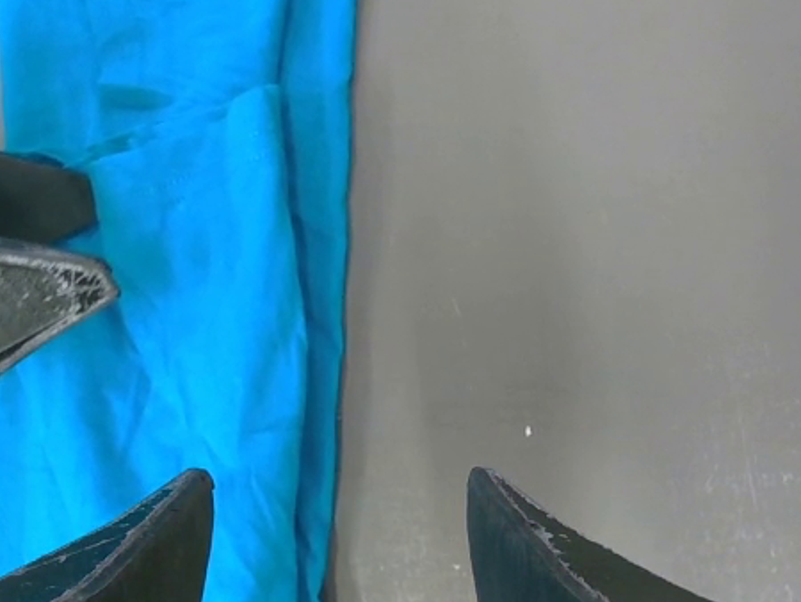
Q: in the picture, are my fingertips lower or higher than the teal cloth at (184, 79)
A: lower
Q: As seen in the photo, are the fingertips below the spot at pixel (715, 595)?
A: no
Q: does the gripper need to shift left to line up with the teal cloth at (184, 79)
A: yes
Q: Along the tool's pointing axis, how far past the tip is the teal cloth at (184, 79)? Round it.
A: roughly 18 cm
